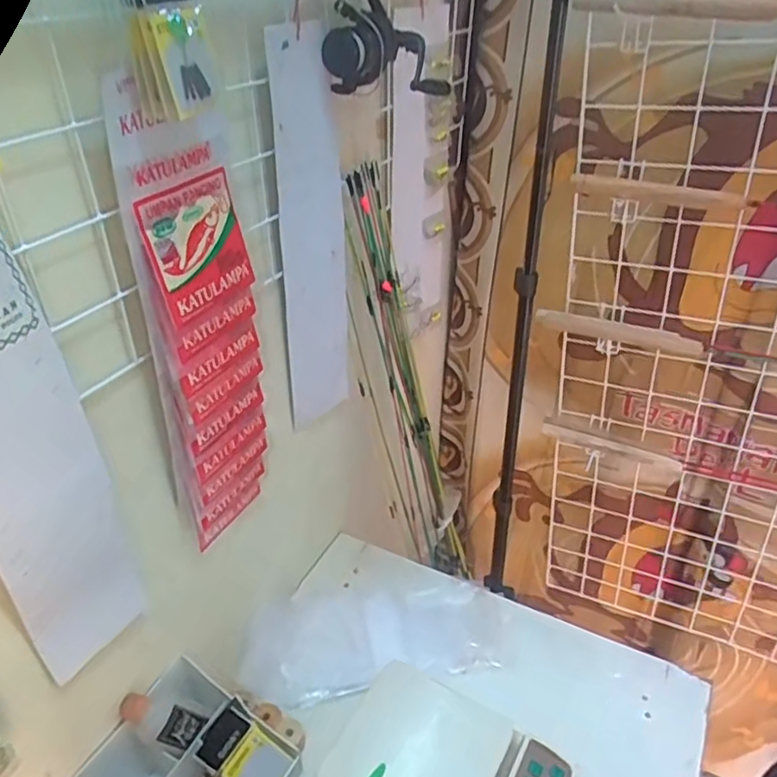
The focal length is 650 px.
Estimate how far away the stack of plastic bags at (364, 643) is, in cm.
78.2
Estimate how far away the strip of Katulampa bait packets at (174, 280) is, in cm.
55.6
